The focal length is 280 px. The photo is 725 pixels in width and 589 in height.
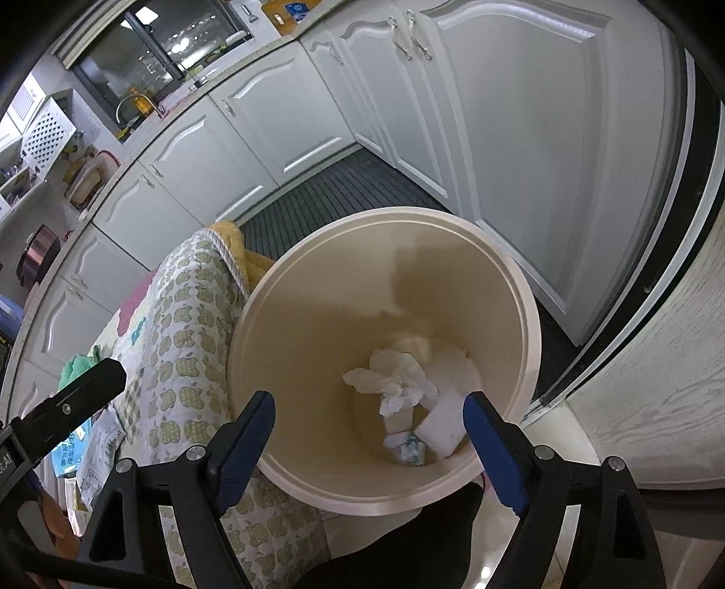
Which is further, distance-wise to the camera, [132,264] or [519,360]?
[132,264]

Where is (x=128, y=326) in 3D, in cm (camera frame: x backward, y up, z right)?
(-27.1, -0.6, -31.1)

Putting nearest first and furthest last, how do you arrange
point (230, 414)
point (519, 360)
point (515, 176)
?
1. point (519, 360)
2. point (230, 414)
3. point (515, 176)

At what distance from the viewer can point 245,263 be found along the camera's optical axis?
0.297 m

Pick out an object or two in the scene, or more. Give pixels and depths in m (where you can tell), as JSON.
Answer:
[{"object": "white wall", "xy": [656, 385]}, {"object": "round beige trash bin", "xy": [530, 317], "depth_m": 0.164}, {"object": "small crumpled wrapper", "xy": [408, 446], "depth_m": 0.336}, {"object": "white foam block", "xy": [442, 426], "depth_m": 0.339}]

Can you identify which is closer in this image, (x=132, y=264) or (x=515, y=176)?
(x=515, y=176)

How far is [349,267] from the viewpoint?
31.0cm

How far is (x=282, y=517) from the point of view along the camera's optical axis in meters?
0.171

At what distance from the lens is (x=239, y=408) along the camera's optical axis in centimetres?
20.7

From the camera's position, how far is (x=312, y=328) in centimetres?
33.8

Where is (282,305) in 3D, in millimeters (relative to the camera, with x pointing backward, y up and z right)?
(-293, 18, -89)

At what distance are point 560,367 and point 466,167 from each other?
1.516 ft

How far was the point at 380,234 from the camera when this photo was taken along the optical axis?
10.74 inches

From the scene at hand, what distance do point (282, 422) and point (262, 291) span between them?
0.434 feet

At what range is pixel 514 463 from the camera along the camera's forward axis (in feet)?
0.213

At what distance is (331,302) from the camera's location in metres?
0.340

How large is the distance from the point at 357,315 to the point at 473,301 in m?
0.160

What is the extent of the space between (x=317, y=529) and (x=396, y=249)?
287mm
